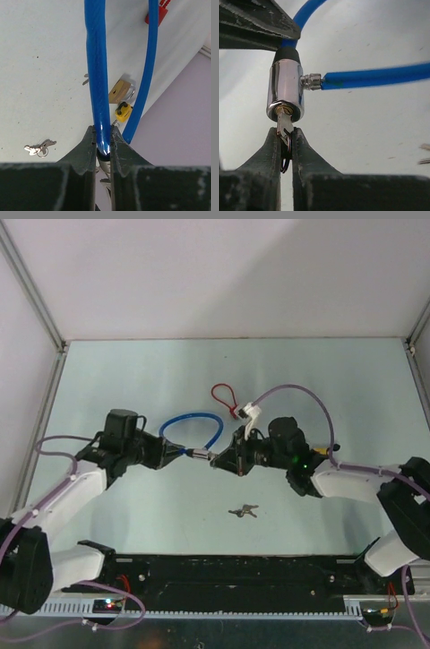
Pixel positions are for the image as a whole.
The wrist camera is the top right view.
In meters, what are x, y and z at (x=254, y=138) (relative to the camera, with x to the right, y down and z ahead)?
(-0.106, 0.050, 0.316)

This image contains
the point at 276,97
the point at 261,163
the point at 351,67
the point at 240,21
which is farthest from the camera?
the point at 351,67

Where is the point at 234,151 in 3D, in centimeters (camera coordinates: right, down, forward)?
(-14.3, 7.3, 32.5)

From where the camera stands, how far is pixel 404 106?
0.802ft

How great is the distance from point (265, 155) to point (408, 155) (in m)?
0.177

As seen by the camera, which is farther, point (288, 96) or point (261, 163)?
point (288, 96)

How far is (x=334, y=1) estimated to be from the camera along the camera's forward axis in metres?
0.333

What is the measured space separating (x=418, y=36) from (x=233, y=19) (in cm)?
20.3

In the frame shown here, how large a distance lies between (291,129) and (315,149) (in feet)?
0.494

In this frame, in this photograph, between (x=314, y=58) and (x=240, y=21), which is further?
(x=314, y=58)

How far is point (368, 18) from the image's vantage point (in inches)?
11.72

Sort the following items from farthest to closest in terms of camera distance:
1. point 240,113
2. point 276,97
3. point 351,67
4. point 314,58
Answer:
point 240,113 → point 314,58 → point 351,67 → point 276,97

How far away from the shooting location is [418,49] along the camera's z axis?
0.258 m

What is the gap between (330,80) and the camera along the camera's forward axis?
5.98 inches

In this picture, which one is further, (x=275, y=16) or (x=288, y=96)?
(x=275, y=16)

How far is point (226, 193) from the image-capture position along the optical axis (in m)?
0.031

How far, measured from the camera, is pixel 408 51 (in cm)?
26.2

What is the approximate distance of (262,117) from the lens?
0.322 meters

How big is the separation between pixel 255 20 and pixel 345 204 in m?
0.166

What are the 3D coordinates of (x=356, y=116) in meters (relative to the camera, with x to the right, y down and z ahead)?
(0.036, 0.013, 0.262)

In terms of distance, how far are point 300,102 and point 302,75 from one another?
0.99 inches

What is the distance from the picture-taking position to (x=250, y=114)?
335 millimetres

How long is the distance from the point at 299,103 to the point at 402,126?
0.145 meters
